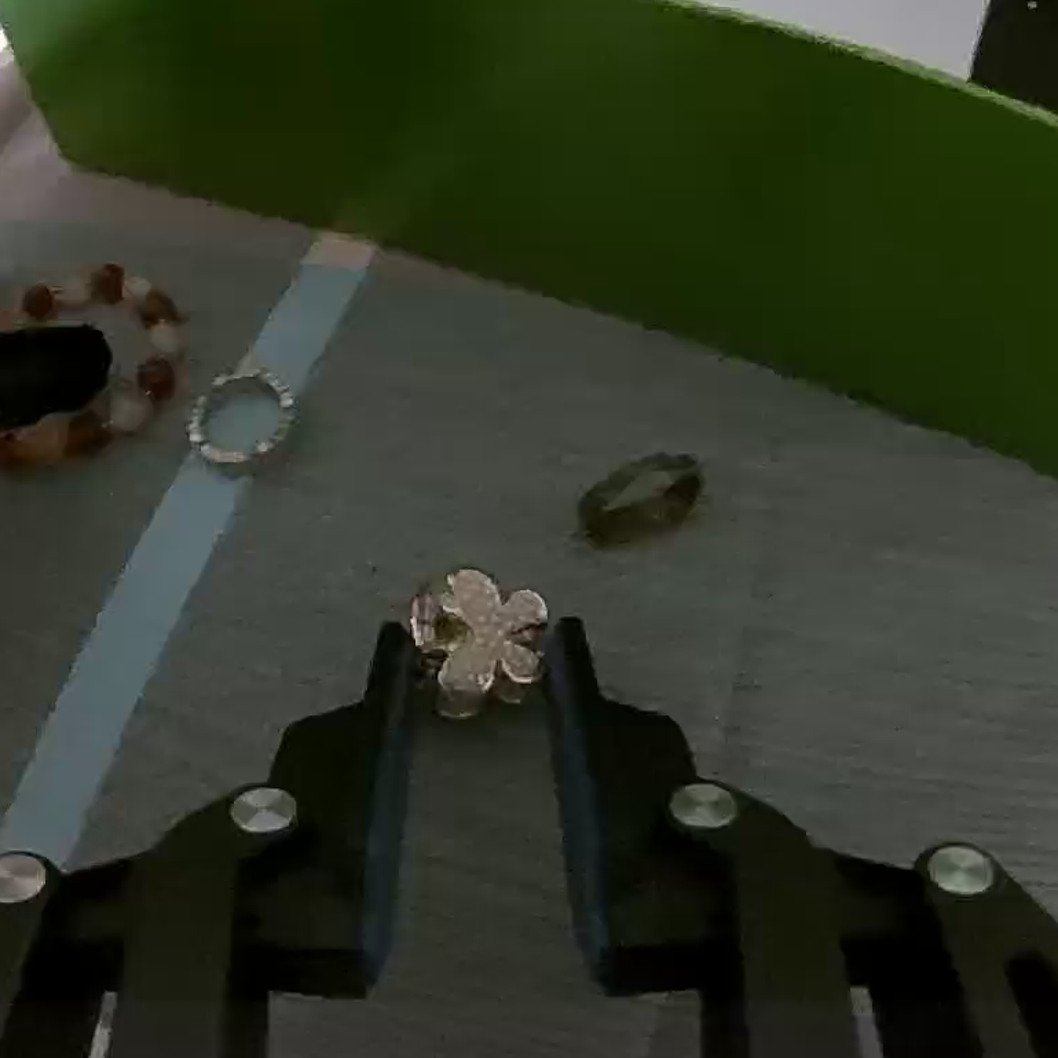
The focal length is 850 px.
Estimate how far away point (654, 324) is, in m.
0.168
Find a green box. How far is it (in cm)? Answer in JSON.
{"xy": [637, 157], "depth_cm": 13.4}
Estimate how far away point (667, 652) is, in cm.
13.4
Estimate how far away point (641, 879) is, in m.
0.071
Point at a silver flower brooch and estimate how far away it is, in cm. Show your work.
Pixel: (476, 623)
Opposite edges: (460, 568), (509, 703)
Apparent span = sqrt((509 - 460)^2 + (703 - 568)^2) = 144 px
True span: about 2.3 cm
Depth = focal length * true span / apparent span = 850 * 2.3 / 144 = 13.6 cm
